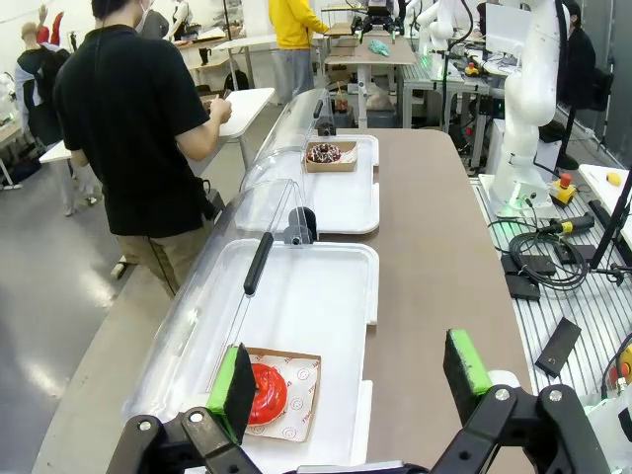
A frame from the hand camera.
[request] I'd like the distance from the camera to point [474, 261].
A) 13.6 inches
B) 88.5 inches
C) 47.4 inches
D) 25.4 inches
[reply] D) 25.4 inches
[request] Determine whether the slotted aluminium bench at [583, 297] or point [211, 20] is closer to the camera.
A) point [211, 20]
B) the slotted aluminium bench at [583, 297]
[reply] B) the slotted aluminium bench at [583, 297]
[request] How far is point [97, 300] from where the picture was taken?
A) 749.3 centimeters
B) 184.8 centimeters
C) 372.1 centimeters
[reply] B) 184.8 centimeters
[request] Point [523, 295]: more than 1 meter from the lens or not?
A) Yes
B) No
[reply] B) No
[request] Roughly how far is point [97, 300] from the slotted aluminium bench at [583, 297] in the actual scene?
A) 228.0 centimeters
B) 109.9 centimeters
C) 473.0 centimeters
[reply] A) 228.0 centimeters
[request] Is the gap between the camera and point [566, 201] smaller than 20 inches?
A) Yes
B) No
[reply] B) No
